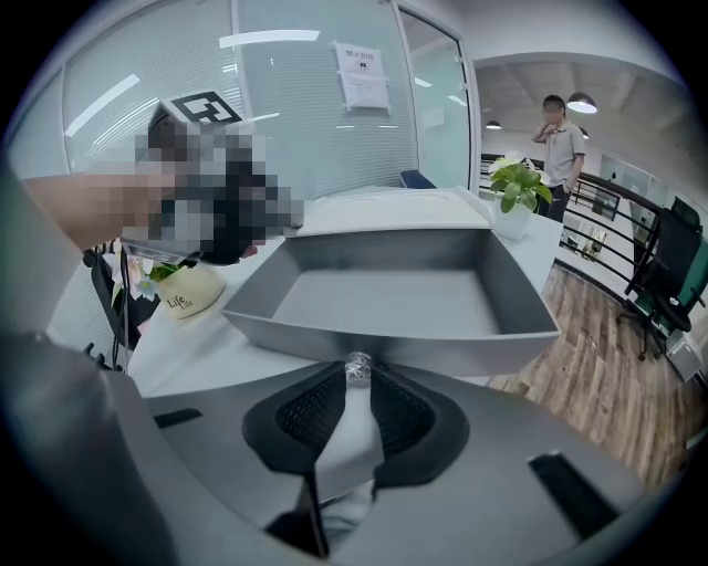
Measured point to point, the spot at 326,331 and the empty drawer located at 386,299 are 87 millimetres apart.
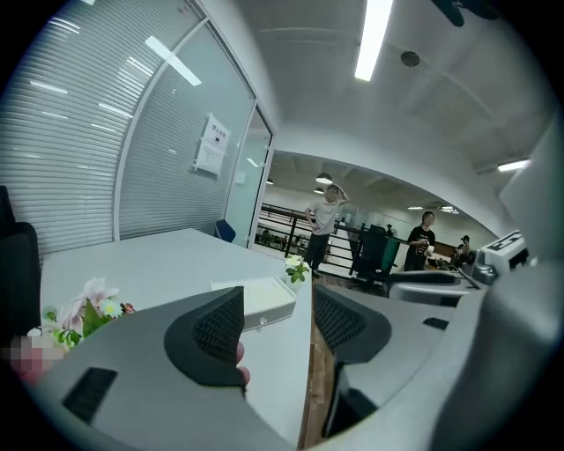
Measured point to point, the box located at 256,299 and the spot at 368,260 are 2244 millimetres apart.
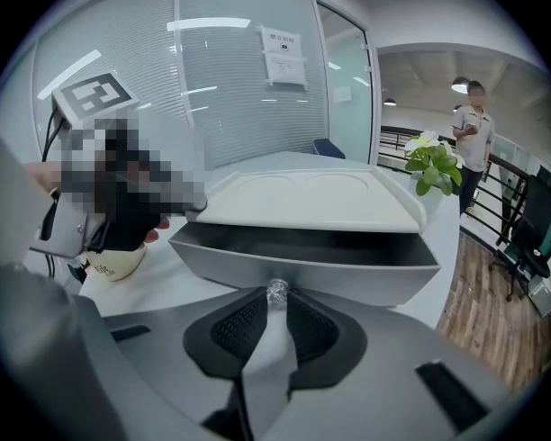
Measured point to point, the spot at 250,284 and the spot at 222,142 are 893 millimetres apart.
